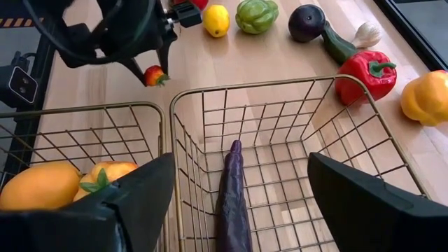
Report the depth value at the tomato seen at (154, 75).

Its depth is about 0.342 metres.

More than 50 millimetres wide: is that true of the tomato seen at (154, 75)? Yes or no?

no

